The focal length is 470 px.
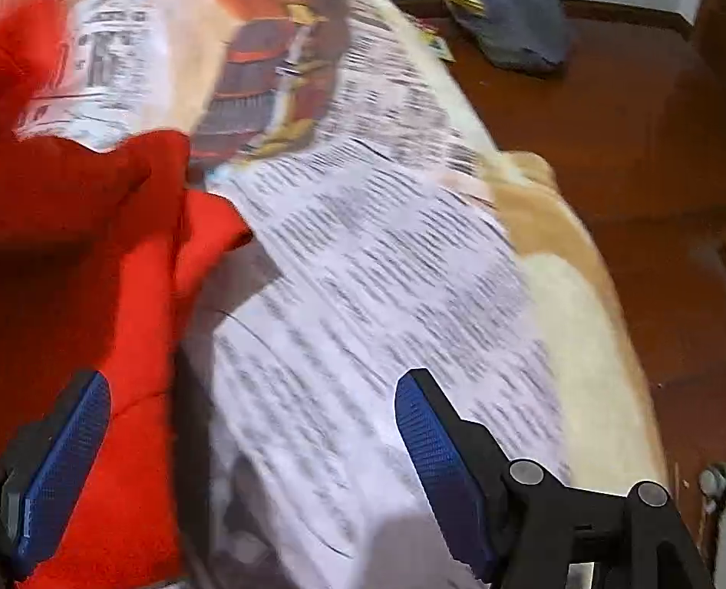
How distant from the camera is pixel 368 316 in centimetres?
21.1

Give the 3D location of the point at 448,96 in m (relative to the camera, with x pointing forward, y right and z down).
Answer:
(0.357, 0.075, -0.156)

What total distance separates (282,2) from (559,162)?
0.78 m

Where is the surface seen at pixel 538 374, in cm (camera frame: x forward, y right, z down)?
(20.1, 8.0, 3.6)

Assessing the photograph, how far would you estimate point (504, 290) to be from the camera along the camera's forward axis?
225mm

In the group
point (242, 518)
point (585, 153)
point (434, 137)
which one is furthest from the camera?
point (585, 153)

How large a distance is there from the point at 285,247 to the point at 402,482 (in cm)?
12.7

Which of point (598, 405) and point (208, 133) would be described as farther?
point (208, 133)

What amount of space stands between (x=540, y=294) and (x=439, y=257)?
57 millimetres

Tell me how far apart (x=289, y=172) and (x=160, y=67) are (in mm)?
206

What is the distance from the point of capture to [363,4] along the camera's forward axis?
44.5cm

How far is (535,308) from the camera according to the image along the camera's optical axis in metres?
0.22

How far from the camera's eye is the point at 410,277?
223mm

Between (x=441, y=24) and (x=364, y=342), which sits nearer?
(x=364, y=342)

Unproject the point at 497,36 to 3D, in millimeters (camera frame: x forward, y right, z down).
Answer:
(1105, 399, -668)

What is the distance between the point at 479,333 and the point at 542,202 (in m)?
0.12

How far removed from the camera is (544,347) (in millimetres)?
211

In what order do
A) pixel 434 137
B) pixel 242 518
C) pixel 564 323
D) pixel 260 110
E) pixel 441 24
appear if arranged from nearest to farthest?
pixel 242 518 < pixel 564 323 < pixel 434 137 < pixel 260 110 < pixel 441 24

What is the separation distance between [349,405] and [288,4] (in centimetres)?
41.6

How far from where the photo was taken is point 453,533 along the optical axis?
0.08m

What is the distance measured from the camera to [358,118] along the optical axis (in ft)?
1.08

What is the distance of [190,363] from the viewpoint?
0.20 m

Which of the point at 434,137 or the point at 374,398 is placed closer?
the point at 374,398
